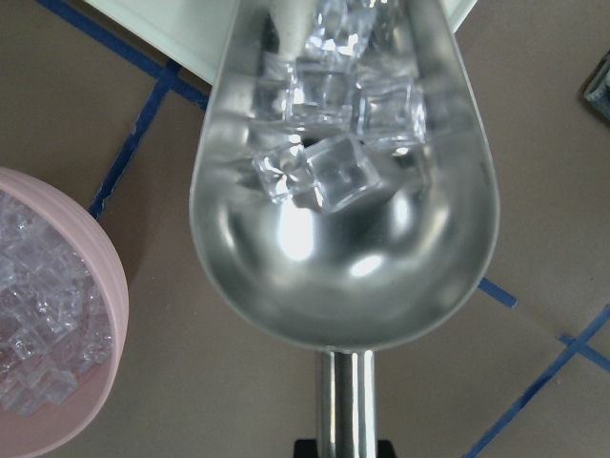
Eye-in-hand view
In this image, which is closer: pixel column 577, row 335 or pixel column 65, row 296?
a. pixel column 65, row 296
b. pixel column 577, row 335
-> a
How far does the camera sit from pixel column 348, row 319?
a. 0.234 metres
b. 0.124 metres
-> b
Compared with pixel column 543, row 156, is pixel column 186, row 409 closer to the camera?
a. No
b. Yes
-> a
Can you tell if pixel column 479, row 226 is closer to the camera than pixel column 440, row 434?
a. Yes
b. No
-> a
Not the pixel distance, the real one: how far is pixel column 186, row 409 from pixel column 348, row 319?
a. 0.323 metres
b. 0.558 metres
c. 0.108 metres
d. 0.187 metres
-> a
